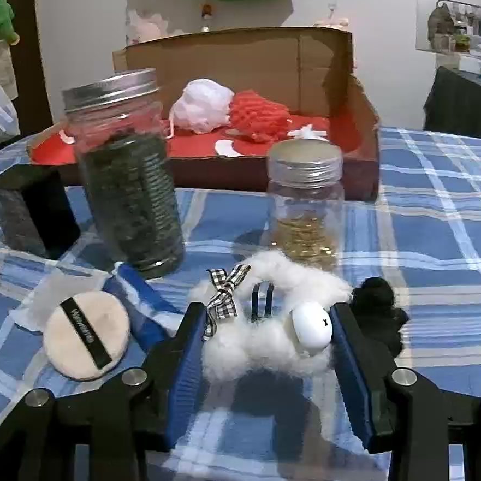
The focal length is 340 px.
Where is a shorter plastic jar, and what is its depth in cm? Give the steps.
Pixel: (307, 224)
Endpoints: (271, 205), (343, 204)
Apparent size = √((343 - 271)² + (205 - 204)²) = 72 px
Real size ≈ 4.0 cm
Depth = focal length × real size / apparent size = 340 × 4.0 / 72 = 18.9 cm
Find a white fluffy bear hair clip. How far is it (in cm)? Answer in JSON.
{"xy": [289, 342], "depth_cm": 9.8}
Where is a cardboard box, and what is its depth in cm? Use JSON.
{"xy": [301, 68], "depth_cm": 45.7}
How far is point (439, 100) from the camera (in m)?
1.10
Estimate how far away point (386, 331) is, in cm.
13.9
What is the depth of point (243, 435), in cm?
12.2
